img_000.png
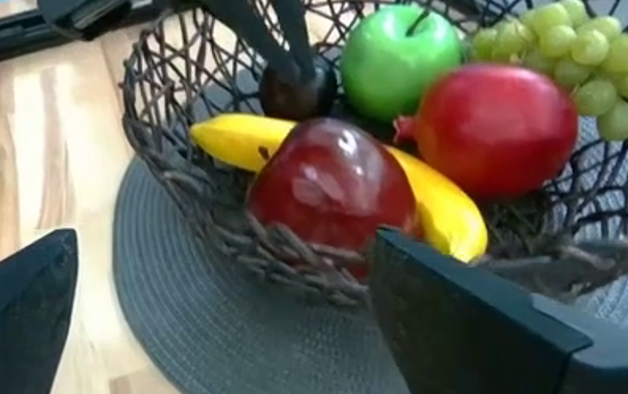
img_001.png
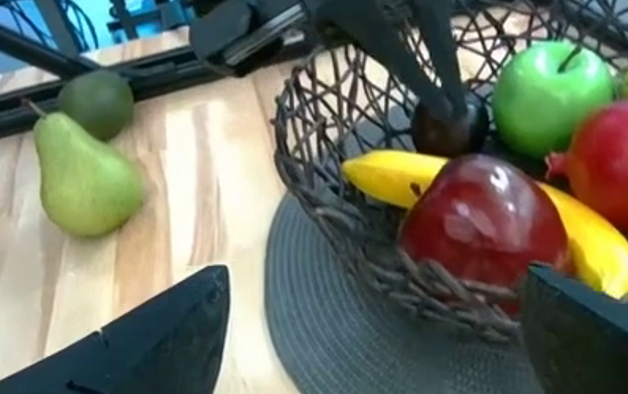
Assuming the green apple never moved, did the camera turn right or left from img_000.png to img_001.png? left
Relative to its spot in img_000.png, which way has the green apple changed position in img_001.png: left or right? right
